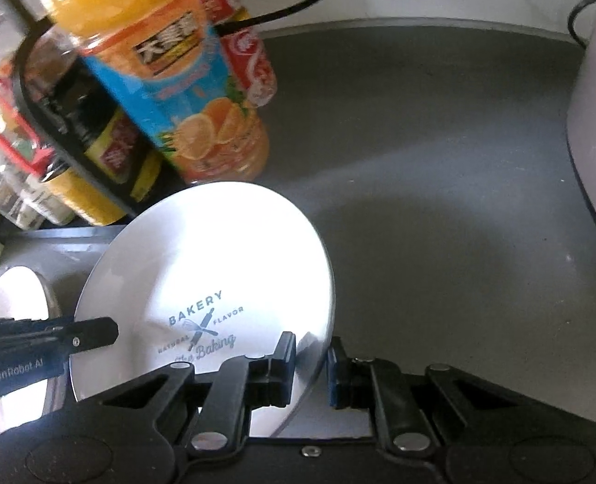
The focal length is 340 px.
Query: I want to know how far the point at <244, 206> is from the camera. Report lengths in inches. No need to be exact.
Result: 8 inches
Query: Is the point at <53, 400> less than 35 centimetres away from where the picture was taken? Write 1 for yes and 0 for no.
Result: 1
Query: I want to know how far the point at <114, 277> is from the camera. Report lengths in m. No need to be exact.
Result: 0.20 metres
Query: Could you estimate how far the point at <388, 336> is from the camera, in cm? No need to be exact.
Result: 22 centimetres
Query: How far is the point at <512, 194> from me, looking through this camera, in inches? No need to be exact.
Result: 9 inches
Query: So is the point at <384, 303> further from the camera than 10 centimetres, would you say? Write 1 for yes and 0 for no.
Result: 1
